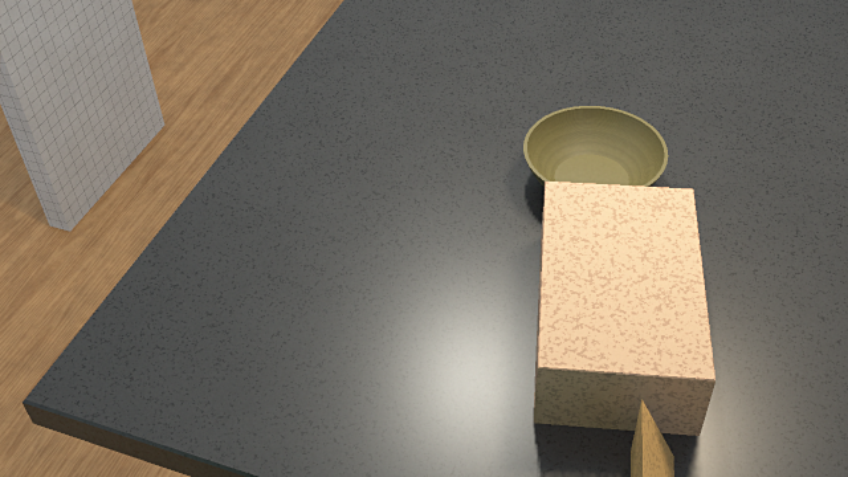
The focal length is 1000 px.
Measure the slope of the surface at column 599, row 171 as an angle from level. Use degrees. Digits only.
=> 0
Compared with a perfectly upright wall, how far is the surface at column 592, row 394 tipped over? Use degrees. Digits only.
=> 0
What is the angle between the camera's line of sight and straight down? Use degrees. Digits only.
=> 45
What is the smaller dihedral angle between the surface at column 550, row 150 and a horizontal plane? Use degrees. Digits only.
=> 45
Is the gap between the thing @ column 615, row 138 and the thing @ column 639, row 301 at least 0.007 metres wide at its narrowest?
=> Yep.
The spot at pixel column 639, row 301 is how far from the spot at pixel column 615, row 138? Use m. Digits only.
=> 0.239
